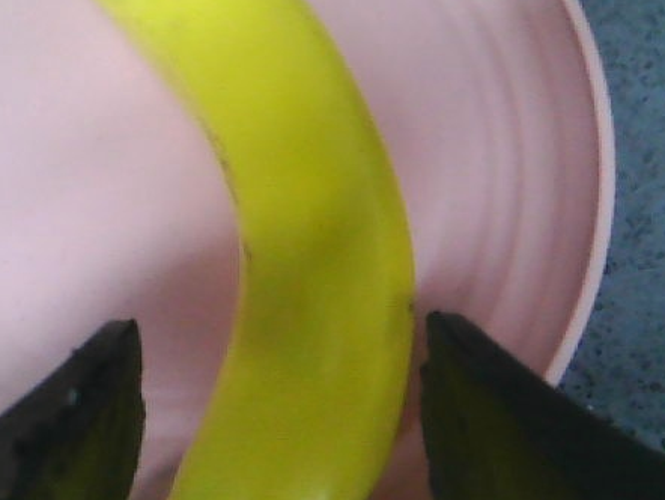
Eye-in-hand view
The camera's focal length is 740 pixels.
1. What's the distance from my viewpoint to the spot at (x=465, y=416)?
9.9 cm
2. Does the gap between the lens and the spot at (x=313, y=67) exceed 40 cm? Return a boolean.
false
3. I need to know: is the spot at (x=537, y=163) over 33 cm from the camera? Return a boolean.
false
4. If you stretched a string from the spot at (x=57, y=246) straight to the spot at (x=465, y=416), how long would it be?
12.3 cm
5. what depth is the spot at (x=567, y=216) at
17.5 cm
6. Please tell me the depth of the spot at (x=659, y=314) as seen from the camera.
19.1 cm
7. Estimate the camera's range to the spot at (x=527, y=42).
18.0 cm
